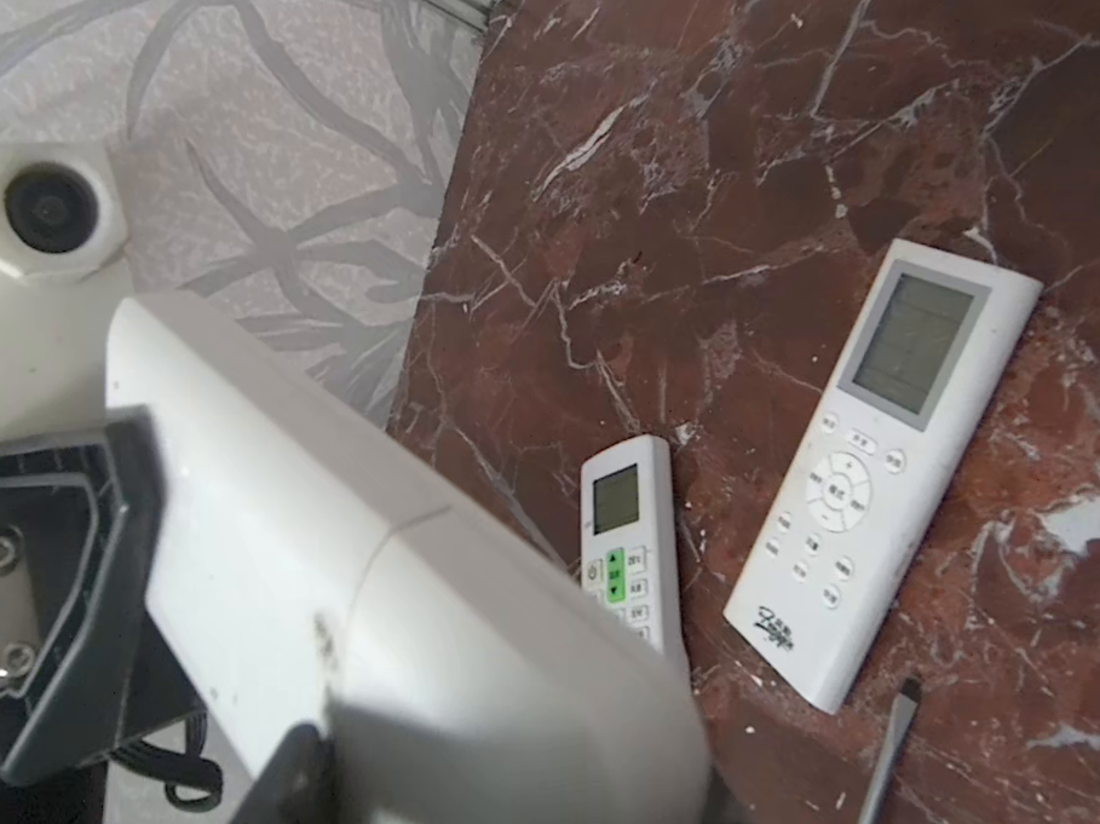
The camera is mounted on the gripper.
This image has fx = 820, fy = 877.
[request] Depth reading at the white remote control near (940, 322)?
[reply] 28.4 cm
[request] How long is the white remote control near (940, 322)?
[reply] 15.3 cm
